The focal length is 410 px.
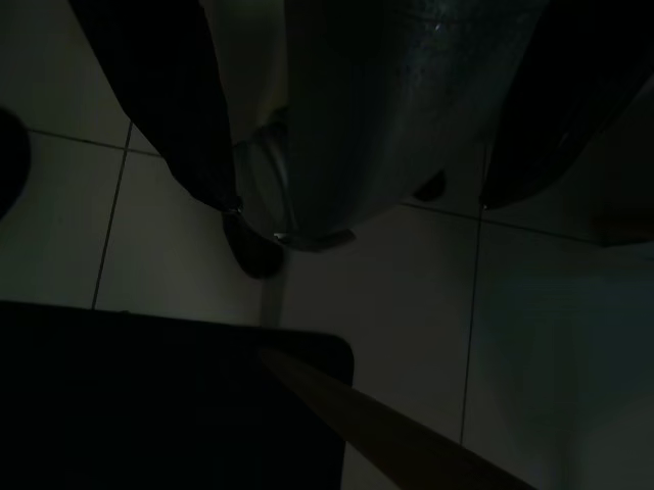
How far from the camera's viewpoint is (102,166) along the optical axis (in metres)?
0.551

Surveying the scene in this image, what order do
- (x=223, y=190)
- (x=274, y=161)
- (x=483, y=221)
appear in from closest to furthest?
(x=223, y=190) < (x=274, y=161) < (x=483, y=221)

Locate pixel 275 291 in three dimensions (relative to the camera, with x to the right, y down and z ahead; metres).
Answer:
(-0.076, 0.057, 0.589)

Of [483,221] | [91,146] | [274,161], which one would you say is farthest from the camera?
[483,221]

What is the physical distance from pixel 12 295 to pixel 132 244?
166 millimetres

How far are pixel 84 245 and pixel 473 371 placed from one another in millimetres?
616

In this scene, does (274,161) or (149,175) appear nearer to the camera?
(274,161)

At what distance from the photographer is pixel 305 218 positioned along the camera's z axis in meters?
0.221

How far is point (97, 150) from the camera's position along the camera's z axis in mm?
549

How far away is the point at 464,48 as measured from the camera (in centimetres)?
10.4

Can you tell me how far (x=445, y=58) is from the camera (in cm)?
10.6

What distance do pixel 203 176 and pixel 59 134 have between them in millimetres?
577

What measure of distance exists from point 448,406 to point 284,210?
52.8 centimetres

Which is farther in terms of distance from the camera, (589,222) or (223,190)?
(589,222)

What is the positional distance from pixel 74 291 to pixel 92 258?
0.050 m

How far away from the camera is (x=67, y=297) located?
21.33 inches

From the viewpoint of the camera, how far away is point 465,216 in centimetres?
66.4

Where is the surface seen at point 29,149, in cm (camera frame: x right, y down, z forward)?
(-40.0, -13.8, 53.7)

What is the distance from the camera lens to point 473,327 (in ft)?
2.176

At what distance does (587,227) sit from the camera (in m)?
0.756

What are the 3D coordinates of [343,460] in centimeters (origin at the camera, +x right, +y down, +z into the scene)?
(2.4, 31.1, 60.0)

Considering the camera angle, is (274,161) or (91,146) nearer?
(274,161)

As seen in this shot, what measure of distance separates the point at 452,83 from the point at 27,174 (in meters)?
0.612
